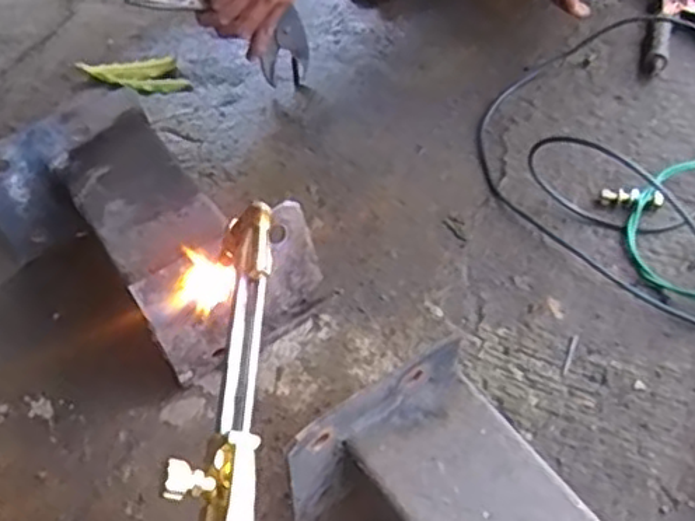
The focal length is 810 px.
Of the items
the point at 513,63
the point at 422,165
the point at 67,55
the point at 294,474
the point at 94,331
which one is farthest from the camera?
the point at 67,55

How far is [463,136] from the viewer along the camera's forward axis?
0.821 metres

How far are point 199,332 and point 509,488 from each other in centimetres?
26.3

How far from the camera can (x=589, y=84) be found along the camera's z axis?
0.845 m

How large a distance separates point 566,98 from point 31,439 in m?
0.604

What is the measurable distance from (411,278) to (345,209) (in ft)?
0.332

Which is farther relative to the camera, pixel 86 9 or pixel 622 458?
pixel 86 9

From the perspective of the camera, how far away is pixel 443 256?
0.737 meters

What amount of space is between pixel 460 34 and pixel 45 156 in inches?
18.78

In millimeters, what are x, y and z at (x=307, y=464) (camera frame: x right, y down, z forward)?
(-25, 129, 514)

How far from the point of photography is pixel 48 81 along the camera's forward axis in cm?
94.4

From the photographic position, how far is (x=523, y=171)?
78.9 cm

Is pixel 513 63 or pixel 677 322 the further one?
pixel 513 63

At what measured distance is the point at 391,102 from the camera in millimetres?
867

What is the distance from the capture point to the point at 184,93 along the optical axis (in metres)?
0.906

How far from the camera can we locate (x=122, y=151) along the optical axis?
2.381 ft

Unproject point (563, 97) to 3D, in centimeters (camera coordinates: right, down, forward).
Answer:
(22.1, -16.7, 83.8)

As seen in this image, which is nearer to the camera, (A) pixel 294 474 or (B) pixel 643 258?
(A) pixel 294 474

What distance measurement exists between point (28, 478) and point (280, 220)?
0.291 metres

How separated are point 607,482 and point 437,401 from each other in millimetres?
156

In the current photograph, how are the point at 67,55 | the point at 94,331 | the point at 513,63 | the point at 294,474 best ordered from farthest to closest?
the point at 67,55, the point at 513,63, the point at 94,331, the point at 294,474

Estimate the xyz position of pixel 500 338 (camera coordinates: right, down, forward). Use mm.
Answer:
(128, 65, 683)

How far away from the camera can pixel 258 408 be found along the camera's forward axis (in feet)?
2.176
